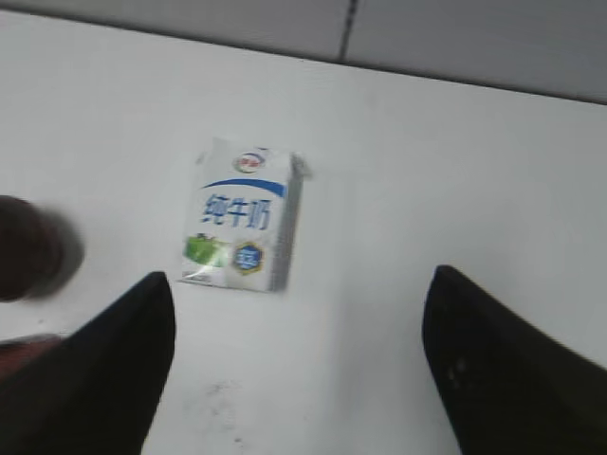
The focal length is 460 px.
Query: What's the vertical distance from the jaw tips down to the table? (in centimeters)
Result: 23.3
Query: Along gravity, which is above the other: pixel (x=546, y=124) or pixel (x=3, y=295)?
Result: pixel (x=3, y=295)
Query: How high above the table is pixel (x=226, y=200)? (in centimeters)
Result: 3.9
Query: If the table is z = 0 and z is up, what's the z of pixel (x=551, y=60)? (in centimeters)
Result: 4.1
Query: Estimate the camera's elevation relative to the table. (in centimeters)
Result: 35.7
